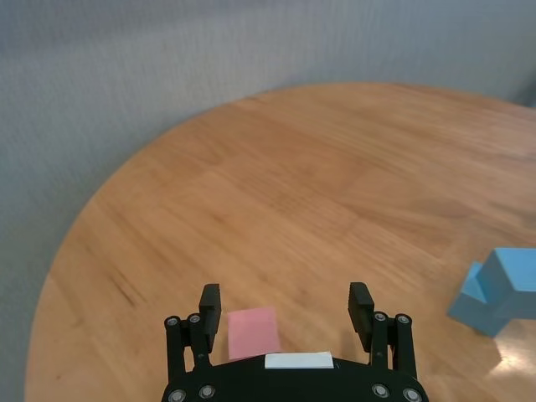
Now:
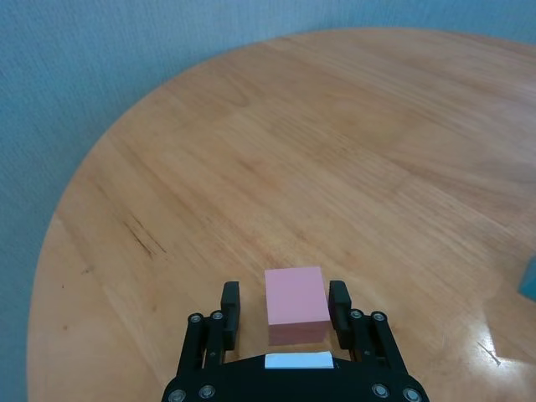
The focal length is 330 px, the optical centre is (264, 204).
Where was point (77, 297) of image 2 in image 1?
[69, 348]
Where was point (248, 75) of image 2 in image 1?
[219, 135]
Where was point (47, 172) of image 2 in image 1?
[40, 232]
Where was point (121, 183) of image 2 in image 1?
[108, 242]
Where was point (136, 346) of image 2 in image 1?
[122, 388]
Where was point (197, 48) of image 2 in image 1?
[174, 113]
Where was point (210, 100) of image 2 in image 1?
[186, 160]
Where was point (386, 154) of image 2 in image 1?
[338, 200]
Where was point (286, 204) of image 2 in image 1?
[252, 251]
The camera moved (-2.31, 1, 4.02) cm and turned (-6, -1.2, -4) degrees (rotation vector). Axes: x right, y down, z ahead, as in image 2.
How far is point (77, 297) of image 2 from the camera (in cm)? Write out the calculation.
Same point in image 1: (69, 348)
Lens distortion: small
Without the rotation = (69, 348) rotated by (6, 1.2, 4) degrees = (77, 294)
Shift in y = 294 − 297 = -3 px, too small to triangulate
Estimated depth ≈ 19.8 cm
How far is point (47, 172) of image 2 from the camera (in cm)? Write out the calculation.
Same point in image 1: (40, 232)
Lens distortion: small
Without the rotation = (40, 232) rotated by (6, 1.2, 4) degrees = (50, 182)
Shift in y = 182 − 172 = 10 px
Pixels from centre = 182 − 204 = -22 px
Depth = (focal length × move down − pixels from centre × move ahead) ÷ shift = (330 × 1 − (-22) × 4.02) ÷ 10 = (330 − (-88.44)) ÷ 10 = 418.44 ÷ 10 = 41.8 cm
